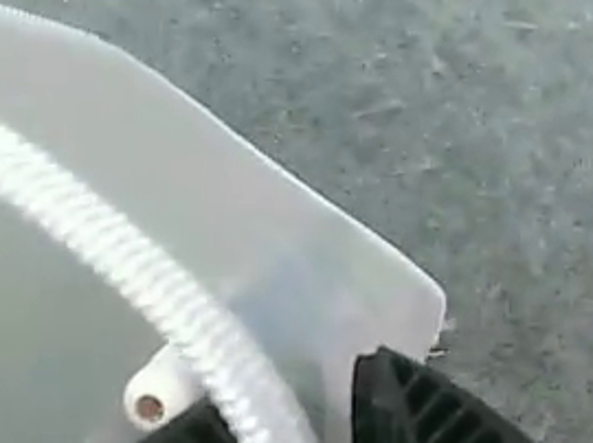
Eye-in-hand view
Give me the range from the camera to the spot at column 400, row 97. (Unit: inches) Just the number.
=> 12.4
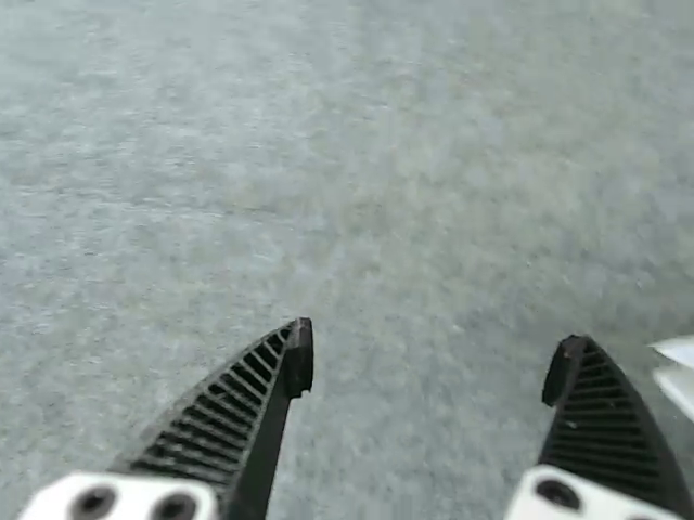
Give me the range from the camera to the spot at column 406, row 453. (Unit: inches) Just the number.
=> 9.9
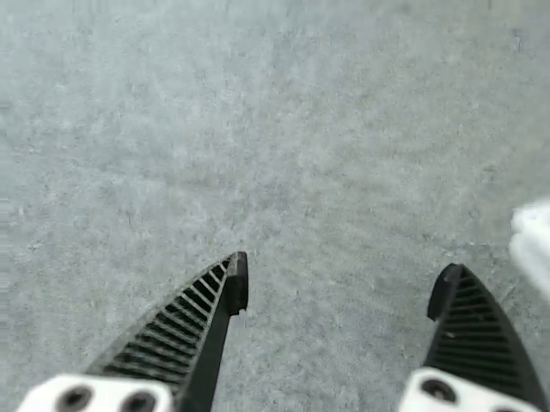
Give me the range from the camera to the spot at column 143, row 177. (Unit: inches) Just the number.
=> 12.9
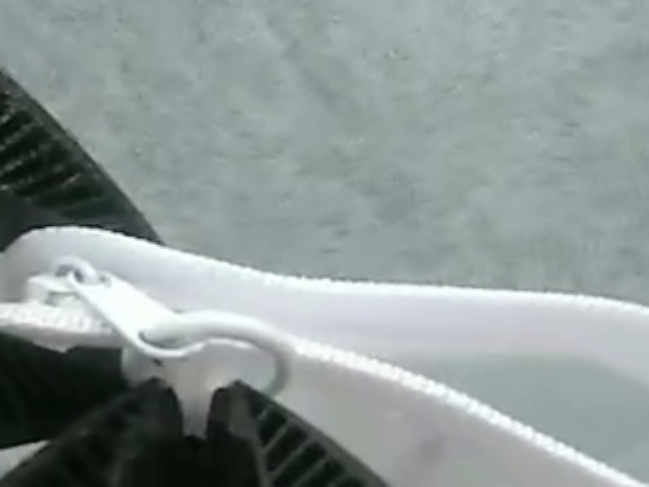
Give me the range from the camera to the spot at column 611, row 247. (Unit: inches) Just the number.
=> 15.9
